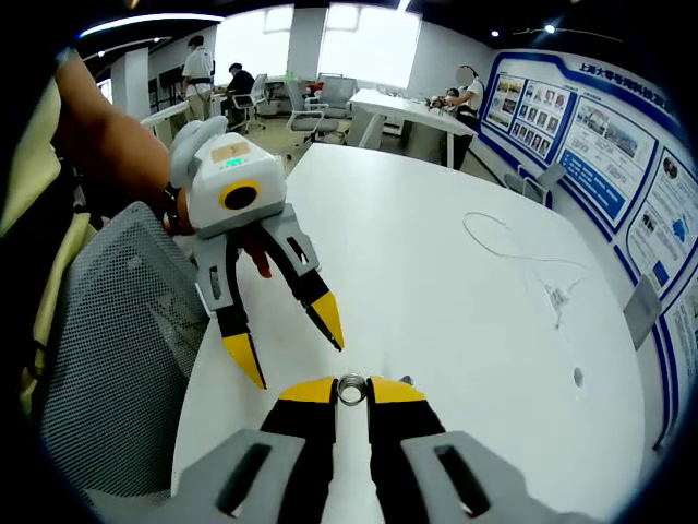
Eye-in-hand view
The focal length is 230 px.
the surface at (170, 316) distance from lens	20.2 cm.
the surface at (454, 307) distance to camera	30.4 cm.
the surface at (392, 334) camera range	26.5 cm.
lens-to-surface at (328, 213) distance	40.2 cm.
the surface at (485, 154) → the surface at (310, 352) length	421.9 cm.
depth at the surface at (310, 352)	23.7 cm.
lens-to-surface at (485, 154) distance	309.9 cm.
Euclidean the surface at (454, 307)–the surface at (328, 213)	26.2 cm.
